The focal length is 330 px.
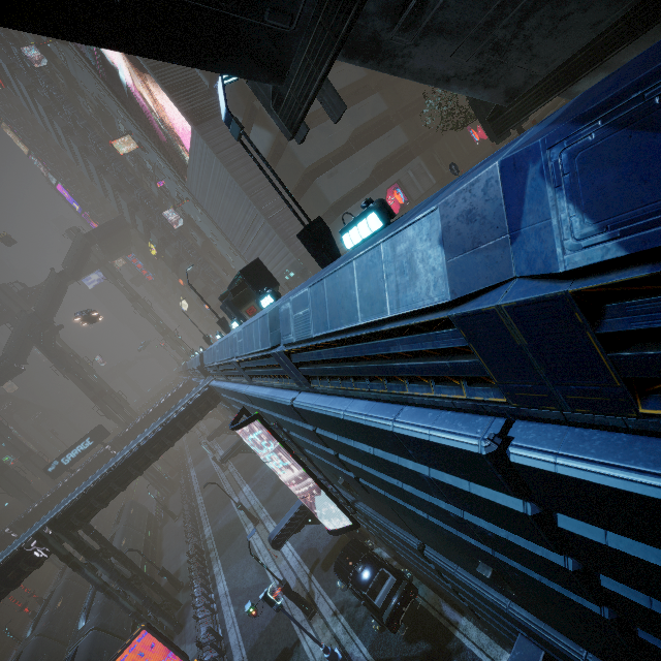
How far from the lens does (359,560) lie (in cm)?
1631

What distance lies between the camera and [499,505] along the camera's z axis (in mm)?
3910

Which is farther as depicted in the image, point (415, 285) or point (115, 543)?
point (115, 543)

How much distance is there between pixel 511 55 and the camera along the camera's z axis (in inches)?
309

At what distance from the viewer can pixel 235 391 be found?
15672mm

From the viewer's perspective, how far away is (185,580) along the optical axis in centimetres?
2827

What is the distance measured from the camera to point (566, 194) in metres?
2.12

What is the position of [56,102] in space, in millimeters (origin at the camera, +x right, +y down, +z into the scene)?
(-35728, -29673, 43062)

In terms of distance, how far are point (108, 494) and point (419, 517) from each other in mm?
23745

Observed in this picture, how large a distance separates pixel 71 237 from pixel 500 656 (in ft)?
273

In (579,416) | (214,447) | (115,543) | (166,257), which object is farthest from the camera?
(214,447)

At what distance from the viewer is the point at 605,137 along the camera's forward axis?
6.31 ft

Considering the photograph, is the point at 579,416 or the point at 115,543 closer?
the point at 579,416

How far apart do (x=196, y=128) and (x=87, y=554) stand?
3004 cm

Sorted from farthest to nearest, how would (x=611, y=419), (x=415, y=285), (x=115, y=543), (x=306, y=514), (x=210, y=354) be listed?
1. (x=115, y=543)
2. (x=210, y=354)
3. (x=306, y=514)
4. (x=415, y=285)
5. (x=611, y=419)

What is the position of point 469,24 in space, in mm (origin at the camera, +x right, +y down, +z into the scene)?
(2877, -6341, 6844)

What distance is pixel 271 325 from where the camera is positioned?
27.4ft

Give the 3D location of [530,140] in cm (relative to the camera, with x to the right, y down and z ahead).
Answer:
(151, -143, 250)

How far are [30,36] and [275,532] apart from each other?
193ft

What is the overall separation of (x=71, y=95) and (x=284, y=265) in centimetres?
3952

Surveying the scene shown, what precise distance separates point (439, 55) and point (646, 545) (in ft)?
30.6

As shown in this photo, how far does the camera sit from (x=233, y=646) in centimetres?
1922

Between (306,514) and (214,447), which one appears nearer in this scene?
(306,514)
